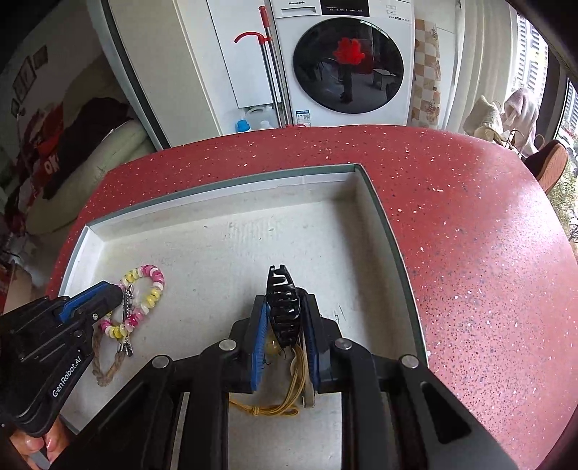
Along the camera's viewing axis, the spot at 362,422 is 40 mm out.
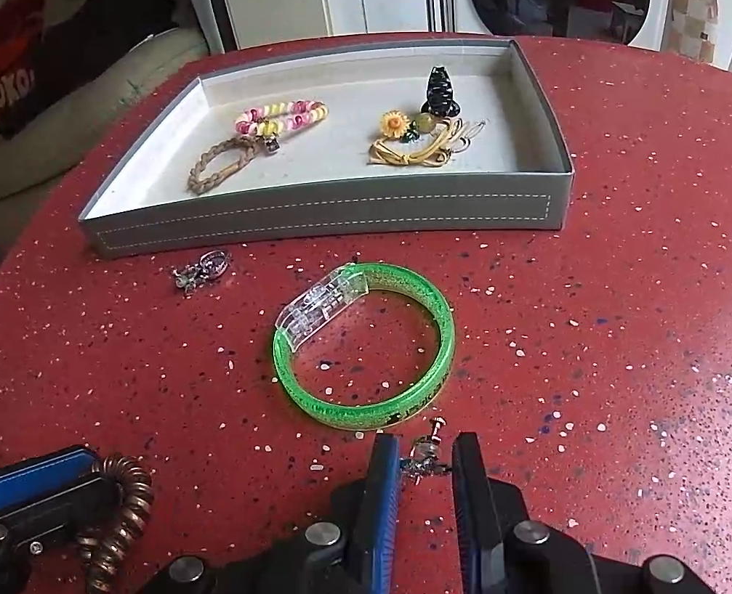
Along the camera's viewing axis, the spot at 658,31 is 906 mm out.
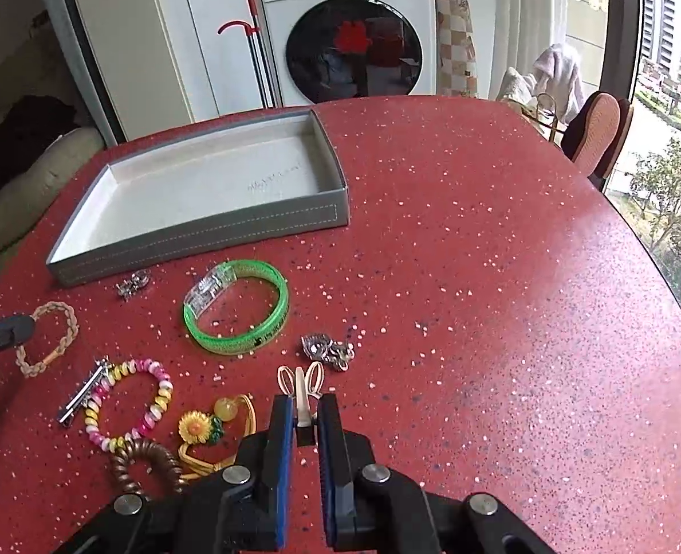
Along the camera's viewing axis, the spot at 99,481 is 154 mm out.
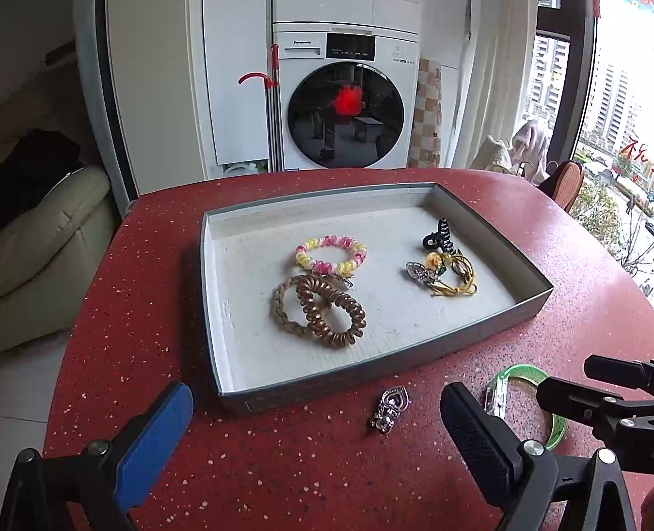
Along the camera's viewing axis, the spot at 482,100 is 1013 mm out.
